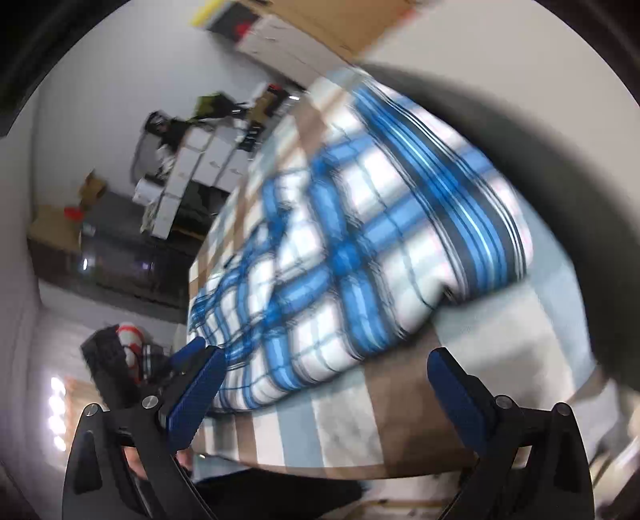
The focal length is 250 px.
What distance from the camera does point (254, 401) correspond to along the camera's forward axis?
0.23 meters

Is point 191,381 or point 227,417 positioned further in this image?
point 227,417

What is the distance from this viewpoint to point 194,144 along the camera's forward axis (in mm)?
1187

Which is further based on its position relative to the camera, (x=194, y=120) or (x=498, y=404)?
(x=194, y=120)

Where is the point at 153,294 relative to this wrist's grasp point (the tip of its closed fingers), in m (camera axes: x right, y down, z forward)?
(-1.718, 0.118, 1.866)

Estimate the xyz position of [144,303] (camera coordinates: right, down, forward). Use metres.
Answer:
(-1.897, 0.262, 2.035)

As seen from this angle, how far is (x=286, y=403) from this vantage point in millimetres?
221

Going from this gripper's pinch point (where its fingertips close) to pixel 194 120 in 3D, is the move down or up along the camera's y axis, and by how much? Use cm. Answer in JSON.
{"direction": "up", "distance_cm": 105.8}

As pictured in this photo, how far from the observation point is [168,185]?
4.234 ft

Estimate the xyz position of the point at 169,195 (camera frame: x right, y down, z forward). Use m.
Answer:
(-1.058, -0.558, 1.339)

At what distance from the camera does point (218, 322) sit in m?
0.31

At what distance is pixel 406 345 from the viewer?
0.15m

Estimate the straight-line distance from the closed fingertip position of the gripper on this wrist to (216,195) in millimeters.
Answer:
1790

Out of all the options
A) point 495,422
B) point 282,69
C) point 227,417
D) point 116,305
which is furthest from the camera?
point 116,305

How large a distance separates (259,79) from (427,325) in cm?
186.8

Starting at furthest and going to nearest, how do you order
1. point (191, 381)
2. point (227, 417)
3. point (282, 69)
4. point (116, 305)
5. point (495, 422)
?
1. point (116, 305)
2. point (282, 69)
3. point (227, 417)
4. point (191, 381)
5. point (495, 422)

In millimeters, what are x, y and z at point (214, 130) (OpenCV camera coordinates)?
(-710, -922, 1222)

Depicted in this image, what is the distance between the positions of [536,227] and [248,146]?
1.30 m

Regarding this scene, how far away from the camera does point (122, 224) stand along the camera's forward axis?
141.6 centimetres

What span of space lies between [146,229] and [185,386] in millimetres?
1992

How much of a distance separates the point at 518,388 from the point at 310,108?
55.7 cm

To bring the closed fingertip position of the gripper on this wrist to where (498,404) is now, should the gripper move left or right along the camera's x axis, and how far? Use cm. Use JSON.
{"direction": "right", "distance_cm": 5.8}

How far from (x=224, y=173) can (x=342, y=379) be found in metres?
1.57

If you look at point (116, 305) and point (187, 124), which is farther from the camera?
point (116, 305)

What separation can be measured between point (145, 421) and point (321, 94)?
567 mm

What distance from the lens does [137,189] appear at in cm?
122.2

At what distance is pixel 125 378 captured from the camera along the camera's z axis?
0.19 m
